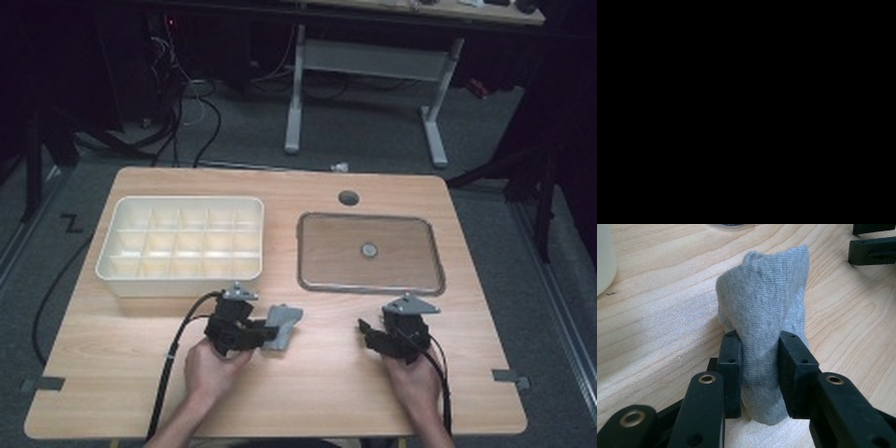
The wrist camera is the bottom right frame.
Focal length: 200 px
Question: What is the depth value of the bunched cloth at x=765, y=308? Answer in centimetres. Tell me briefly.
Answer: Depth: 8.1 cm.

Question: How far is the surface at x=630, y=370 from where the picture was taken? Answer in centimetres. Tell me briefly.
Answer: It's roughly 10.0 cm from the lens.

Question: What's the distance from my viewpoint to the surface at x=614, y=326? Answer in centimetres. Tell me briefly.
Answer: It's 10.6 cm away.

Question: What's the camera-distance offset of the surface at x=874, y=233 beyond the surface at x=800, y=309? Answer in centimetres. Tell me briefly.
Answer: The gap is 14.8 cm.

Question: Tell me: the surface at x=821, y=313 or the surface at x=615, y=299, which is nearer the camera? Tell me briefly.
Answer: The closer one is the surface at x=615, y=299.

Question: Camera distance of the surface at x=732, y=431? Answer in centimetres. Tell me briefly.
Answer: Its depth is about 10.7 cm.

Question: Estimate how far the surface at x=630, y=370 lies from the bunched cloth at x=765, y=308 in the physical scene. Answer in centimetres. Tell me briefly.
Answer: About 7.5 cm apart.

